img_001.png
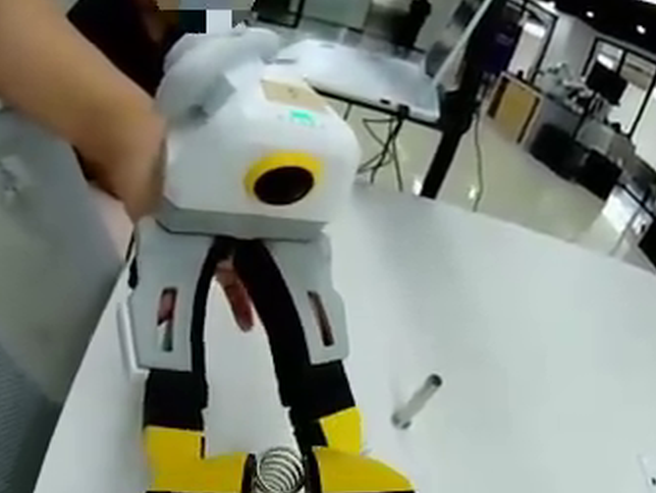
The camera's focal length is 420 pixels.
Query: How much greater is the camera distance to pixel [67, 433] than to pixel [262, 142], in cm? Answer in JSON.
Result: {"answer_cm": 8.0}
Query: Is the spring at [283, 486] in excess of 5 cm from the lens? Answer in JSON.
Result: {"answer": true}
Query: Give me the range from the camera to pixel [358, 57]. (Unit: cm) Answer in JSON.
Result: {"answer_cm": 69.9}
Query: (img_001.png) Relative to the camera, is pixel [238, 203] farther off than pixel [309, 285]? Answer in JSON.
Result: {"answer": false}
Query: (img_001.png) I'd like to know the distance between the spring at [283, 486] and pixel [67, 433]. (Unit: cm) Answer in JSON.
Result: {"answer_cm": 19.0}
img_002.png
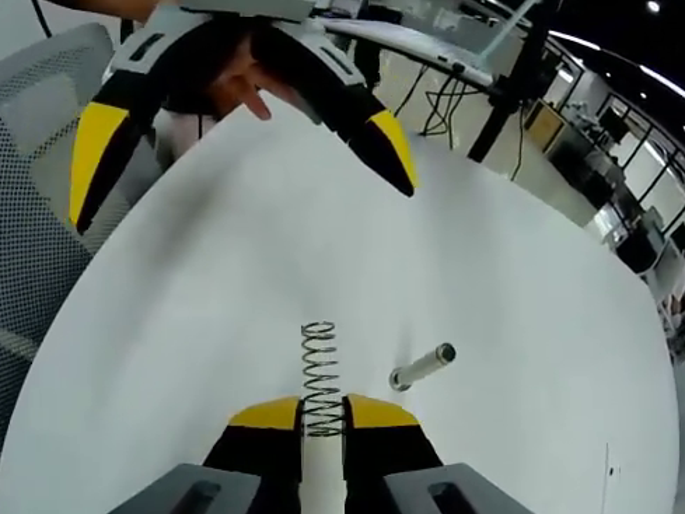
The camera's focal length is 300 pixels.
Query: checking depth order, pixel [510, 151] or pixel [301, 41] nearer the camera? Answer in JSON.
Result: {"answer": "pixel [301, 41]"}
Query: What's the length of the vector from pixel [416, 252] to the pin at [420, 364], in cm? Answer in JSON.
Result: {"answer_cm": 13.3}
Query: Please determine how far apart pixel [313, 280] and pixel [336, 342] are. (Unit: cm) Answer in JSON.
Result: {"answer_cm": 5.1}
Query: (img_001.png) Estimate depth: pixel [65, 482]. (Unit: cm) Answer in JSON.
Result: {"answer_cm": 18.5}
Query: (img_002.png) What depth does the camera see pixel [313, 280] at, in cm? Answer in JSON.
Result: {"answer_cm": 22.2}
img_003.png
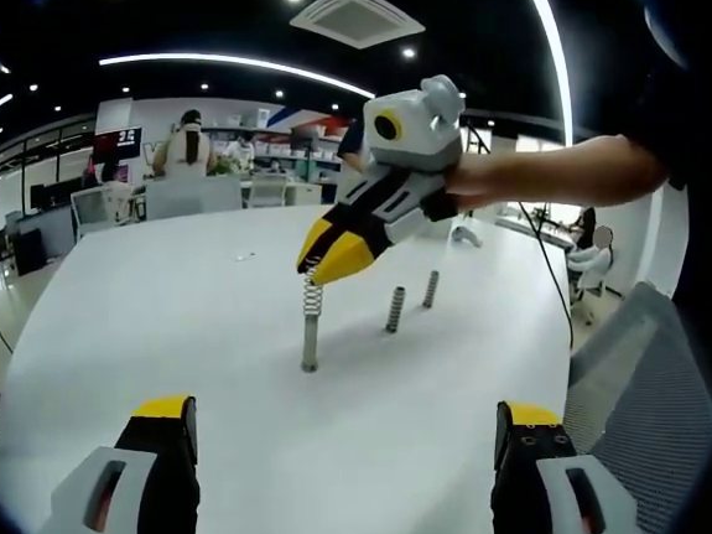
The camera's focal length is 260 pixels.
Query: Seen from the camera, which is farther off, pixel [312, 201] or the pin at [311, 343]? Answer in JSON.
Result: {"answer": "pixel [312, 201]"}
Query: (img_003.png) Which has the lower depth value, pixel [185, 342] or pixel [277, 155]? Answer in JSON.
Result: {"answer": "pixel [185, 342]"}
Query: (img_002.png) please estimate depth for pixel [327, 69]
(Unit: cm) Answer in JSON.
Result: {"answer_cm": 13.9}
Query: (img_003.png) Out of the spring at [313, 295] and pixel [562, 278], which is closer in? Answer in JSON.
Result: {"answer": "spring at [313, 295]"}
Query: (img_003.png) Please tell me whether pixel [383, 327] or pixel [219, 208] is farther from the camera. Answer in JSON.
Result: {"answer": "pixel [219, 208]"}
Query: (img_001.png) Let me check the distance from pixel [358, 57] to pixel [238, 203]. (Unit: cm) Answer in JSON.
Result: {"answer_cm": 64.5}
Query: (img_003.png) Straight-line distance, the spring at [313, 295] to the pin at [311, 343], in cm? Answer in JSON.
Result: {"answer_cm": 4.9}
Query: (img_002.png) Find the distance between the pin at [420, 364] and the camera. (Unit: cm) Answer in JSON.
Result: {"answer_cm": 16.3}
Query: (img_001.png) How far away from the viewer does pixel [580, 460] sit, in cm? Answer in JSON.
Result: {"answer_cm": 31.8}
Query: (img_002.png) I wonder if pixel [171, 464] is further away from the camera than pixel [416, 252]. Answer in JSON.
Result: {"answer": false}
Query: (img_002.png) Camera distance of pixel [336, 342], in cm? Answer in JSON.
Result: {"answer_cm": 19.6}
